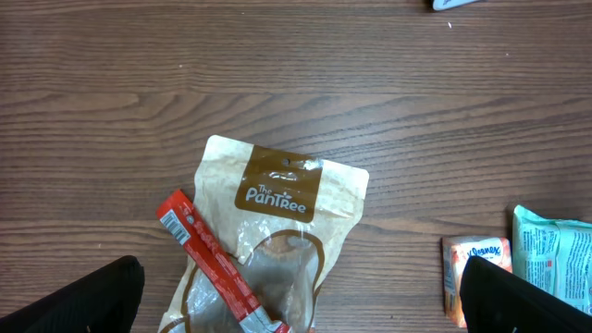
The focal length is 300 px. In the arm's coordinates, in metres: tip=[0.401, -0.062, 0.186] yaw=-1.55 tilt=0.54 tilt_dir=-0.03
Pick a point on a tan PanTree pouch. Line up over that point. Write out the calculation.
Tan PanTree pouch: at (278, 202)
Spot straight below the gripper: (290, 223)
Gap right in the picture ≈ -0.010 m
Gap up in the picture ≈ 0.017 m
Picture right, in the arm's axes = (cos(yaw), sin(yaw)) = (cos(-1.55), sin(-1.55)) = (0.021, -1.000)
Picture up, in the arm's axes = (-sin(yaw), cos(yaw)) = (1.000, 0.021)
Move = gap right × picture right + gap up × picture up = -0.010 × (0.021, -1.000) + 0.017 × (1.000, 0.021) = (0.017, 0.010) m
Goal = tip + move = (0.401, -0.062) + (0.017, 0.010) = (0.418, -0.052) m
Length of the move = √(0.017² + 0.010²) = 0.01972 m
Already lined up (within 0.02 m)? 0.01972 < 0.02, so yes
